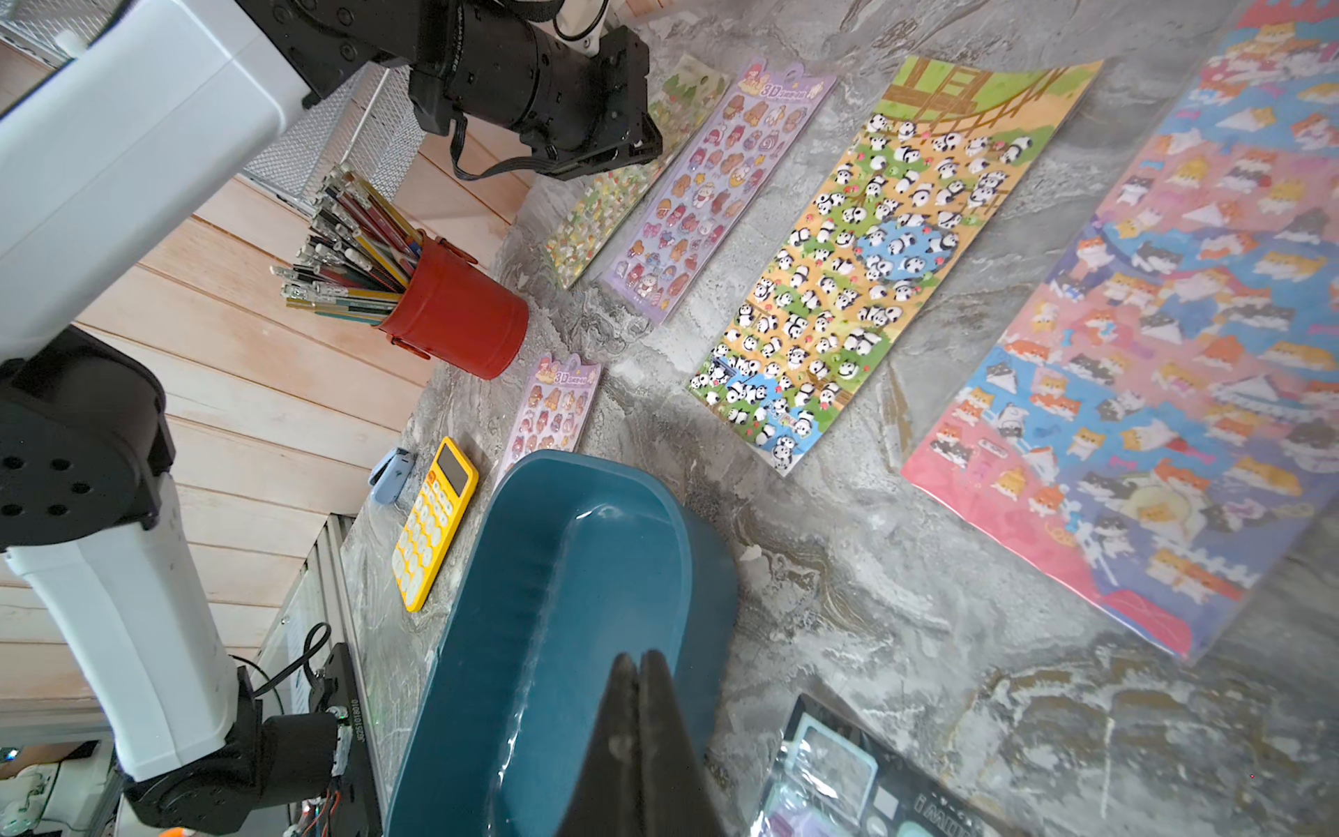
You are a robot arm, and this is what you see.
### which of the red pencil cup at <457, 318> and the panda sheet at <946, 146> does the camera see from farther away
the red pencil cup

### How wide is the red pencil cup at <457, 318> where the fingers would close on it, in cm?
about 11.3 centimetres

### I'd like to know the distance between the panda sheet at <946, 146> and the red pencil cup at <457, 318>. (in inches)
about 15.1 inches

